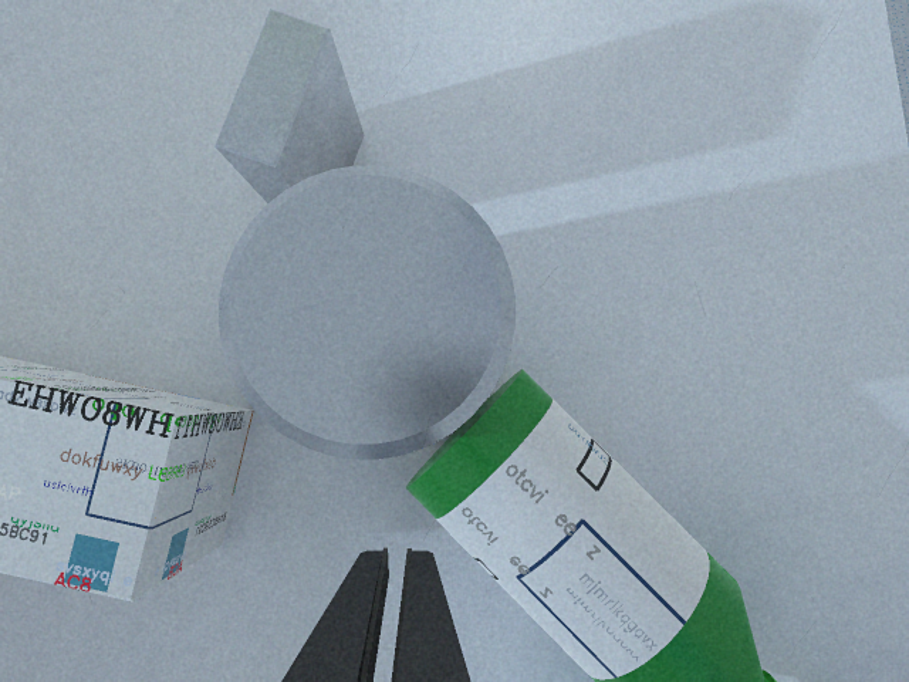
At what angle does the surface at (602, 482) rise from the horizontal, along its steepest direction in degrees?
42 degrees
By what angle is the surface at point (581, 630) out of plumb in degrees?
51 degrees
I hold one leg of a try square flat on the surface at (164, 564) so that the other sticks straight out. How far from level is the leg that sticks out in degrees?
0 degrees
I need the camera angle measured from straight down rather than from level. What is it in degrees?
5 degrees
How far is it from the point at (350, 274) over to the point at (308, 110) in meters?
0.074 meters
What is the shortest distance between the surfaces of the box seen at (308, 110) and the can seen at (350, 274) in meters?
0.019 meters
